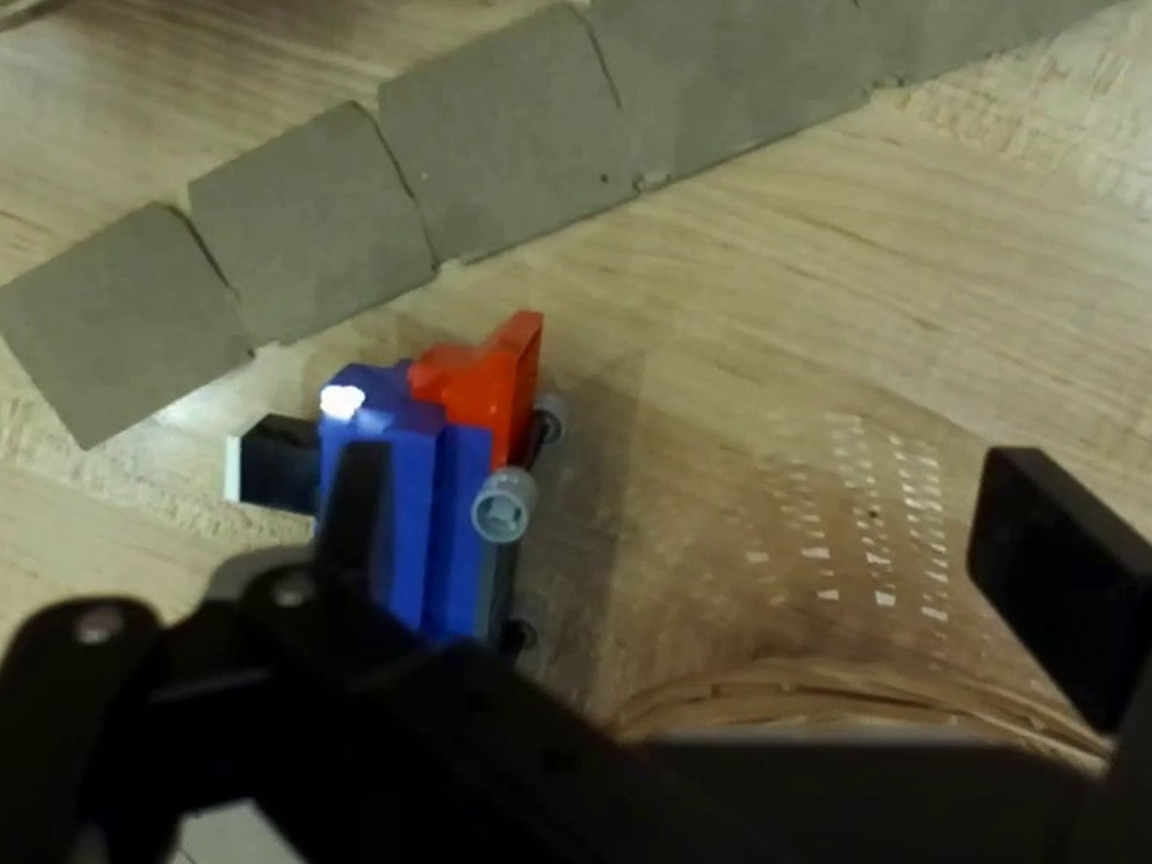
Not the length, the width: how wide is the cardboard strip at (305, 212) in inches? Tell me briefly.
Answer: About 1.9 inches, judging by the image.
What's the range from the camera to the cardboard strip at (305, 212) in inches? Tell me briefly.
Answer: Approximately 9.7 inches.
